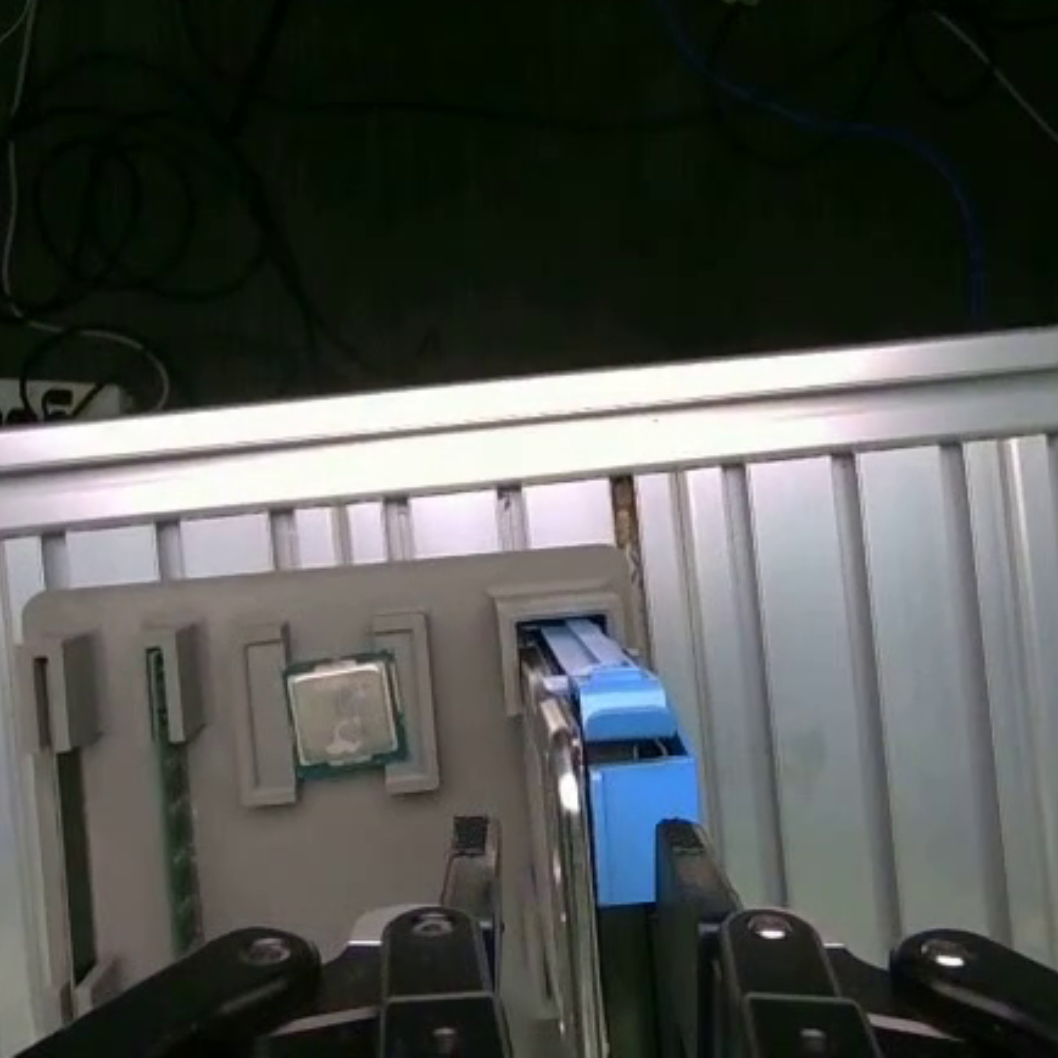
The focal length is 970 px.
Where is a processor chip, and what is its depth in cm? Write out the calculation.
Position in the image: (344, 715)
Edges: (337, 660), (354, 771)
Apparent span = sqrt((354 - 337)^2 + (771 - 660)^2) = 112 px
Real span: about 3.7 cm
Depth = focal length * real span / apparent span = 970 * 3.7 / 112 = 32.0 cm
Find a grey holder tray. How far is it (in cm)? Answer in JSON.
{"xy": [452, 596], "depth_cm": 32.9}
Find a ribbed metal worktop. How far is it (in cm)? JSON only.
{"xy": [961, 622], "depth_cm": 34.3}
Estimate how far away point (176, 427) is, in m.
0.332
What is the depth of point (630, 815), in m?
0.178
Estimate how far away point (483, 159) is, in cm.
115.8
